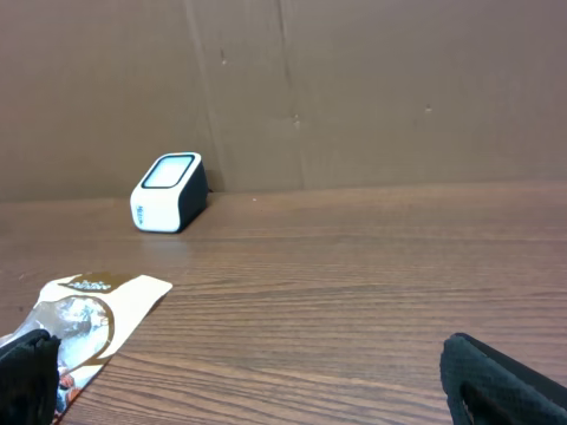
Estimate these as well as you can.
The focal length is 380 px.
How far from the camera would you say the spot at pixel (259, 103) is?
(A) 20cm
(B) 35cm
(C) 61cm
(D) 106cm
(C)
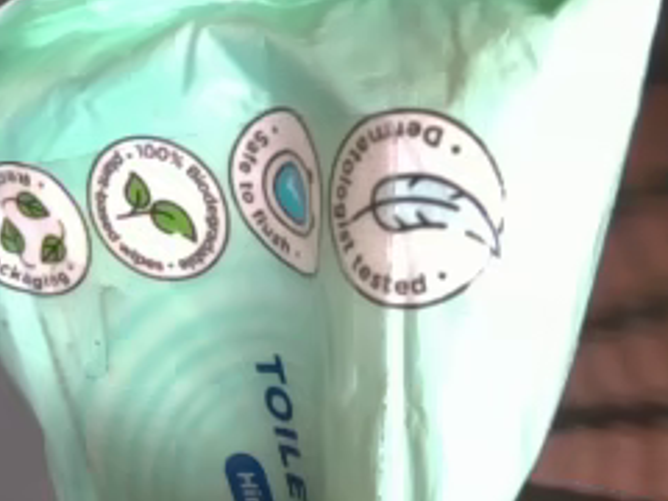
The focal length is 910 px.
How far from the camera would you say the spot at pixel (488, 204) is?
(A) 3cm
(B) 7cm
(B)
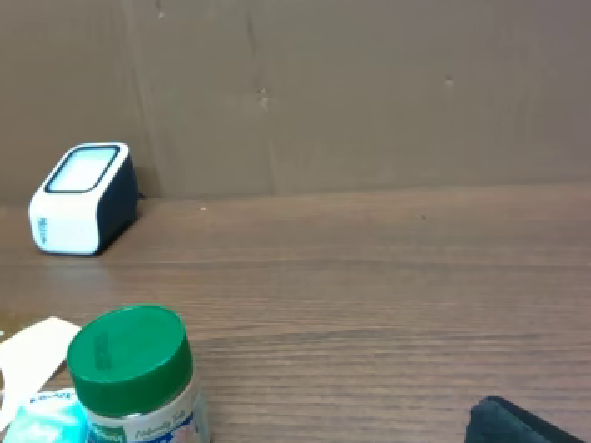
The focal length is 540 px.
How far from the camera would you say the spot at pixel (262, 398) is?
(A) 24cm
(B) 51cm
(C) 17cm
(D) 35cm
(D)
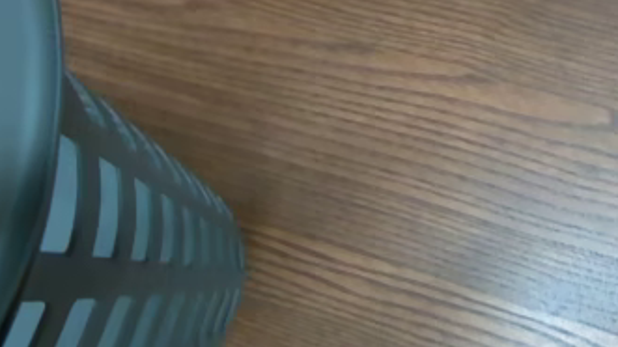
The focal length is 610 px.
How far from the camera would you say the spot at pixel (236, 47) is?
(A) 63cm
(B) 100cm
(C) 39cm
(C)
